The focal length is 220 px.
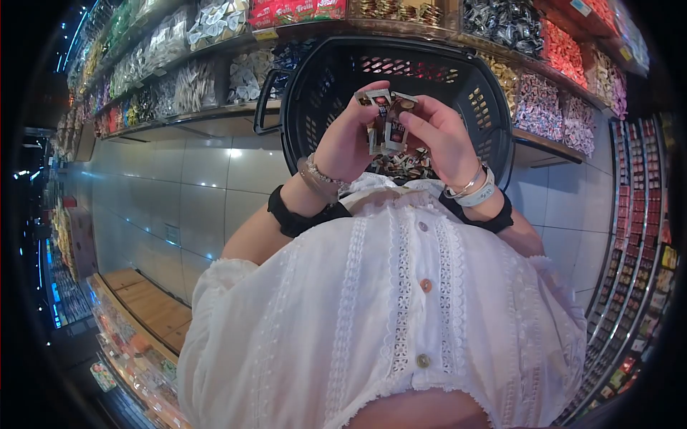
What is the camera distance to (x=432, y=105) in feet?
0.694

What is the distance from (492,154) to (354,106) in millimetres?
405

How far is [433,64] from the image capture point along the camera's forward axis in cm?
45.1

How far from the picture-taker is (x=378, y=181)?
39.5 cm

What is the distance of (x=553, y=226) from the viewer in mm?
1268

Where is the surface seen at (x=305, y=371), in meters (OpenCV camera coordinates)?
(-0.030, 0.113, 0.111)

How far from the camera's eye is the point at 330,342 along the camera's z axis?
4.98 inches

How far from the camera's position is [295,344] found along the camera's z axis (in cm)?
12.4

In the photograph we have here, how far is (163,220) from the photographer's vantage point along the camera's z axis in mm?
1748

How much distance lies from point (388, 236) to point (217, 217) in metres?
1.771

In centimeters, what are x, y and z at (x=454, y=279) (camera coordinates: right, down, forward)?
(8.5, 6.4, 15.7)

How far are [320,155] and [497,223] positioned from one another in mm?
219

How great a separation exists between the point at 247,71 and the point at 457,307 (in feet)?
3.470

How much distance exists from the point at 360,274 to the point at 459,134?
0.531 ft

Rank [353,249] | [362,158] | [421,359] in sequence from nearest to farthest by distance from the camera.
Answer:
[421,359]
[353,249]
[362,158]

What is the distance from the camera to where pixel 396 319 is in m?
0.140

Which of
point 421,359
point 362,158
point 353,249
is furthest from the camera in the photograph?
point 362,158

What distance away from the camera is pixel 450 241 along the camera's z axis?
18.2cm

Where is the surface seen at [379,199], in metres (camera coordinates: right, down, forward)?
(0.037, -0.002, 0.288)

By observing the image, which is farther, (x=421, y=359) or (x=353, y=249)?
(x=353, y=249)

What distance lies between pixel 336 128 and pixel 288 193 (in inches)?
3.74
